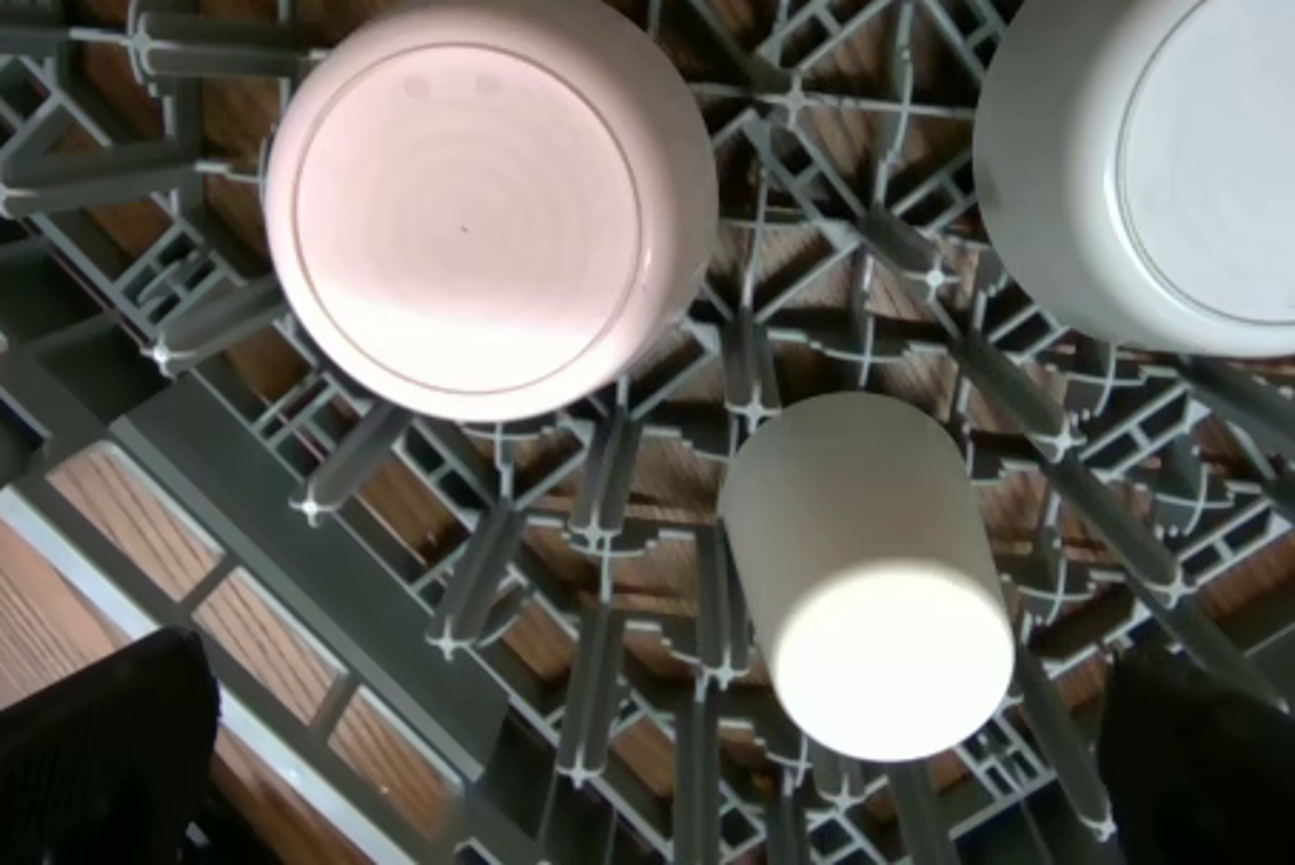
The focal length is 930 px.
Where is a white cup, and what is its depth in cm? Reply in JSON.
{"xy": [860, 540], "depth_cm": 21.6}
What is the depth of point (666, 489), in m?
0.33
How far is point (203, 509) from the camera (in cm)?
28.0
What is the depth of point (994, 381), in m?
0.28
